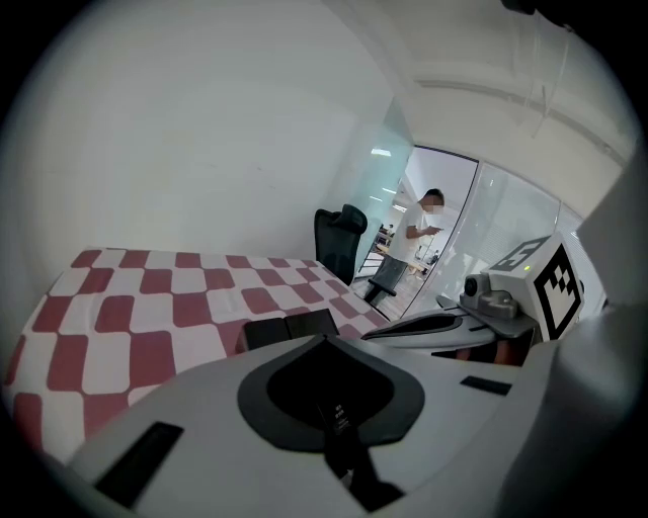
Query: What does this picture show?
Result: A wide-angle view from a gripper shows a table with a red-and-white checked cloth, a black office chair, and a person standing beyond a glass partition.
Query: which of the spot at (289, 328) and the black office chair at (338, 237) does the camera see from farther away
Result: The black office chair.
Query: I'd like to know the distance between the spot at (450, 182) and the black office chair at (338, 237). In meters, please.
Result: ~1.78 m.
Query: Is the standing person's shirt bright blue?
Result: No, the shirt is white.
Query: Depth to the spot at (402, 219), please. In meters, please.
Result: ~1.55 m.
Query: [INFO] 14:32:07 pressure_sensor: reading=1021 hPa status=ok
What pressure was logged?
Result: 1021 hPa
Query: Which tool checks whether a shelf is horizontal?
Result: A spirit level
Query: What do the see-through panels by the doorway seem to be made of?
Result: They seem to be made of glass.
